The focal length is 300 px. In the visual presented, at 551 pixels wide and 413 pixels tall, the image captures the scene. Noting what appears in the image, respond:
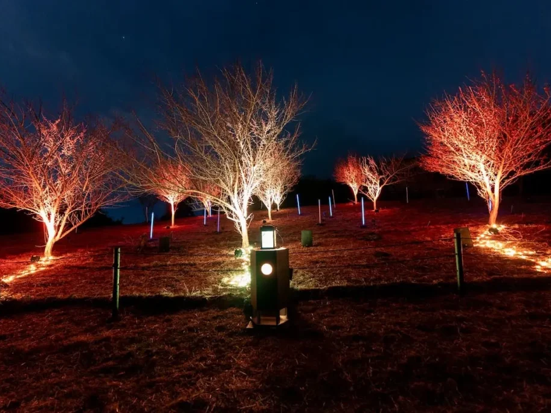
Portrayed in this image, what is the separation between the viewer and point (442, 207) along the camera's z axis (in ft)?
64.9

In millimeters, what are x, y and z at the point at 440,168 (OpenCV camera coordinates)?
(7392, -1723, 13487)

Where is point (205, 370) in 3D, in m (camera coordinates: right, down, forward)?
(-0.77, 1.80, 3.25)

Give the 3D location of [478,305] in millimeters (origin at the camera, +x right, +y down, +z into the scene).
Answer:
(3221, 1577, 4769)

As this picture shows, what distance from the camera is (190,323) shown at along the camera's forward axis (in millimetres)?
4654

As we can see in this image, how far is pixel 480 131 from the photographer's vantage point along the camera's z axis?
37.0ft

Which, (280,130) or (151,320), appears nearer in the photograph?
(151,320)

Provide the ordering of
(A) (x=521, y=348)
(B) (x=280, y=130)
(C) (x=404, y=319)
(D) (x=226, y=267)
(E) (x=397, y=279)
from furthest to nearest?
1. (B) (x=280, y=130)
2. (D) (x=226, y=267)
3. (E) (x=397, y=279)
4. (C) (x=404, y=319)
5. (A) (x=521, y=348)

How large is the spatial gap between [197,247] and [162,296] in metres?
5.73

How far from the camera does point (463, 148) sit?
38.2 feet

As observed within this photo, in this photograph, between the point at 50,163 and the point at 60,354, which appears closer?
the point at 60,354

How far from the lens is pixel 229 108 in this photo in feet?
30.3

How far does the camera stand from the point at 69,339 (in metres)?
4.17

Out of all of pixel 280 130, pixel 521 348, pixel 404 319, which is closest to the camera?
pixel 521 348

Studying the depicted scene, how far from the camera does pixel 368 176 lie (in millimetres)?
22875

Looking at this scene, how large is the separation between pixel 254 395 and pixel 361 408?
0.96 metres

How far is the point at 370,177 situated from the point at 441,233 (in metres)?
11.7

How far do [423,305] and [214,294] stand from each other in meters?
3.74

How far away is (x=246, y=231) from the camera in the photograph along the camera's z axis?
10.5 meters

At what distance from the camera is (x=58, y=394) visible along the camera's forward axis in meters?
2.88

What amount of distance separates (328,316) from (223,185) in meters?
6.60

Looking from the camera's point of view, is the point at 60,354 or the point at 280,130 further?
the point at 280,130

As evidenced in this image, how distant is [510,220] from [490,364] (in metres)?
12.3
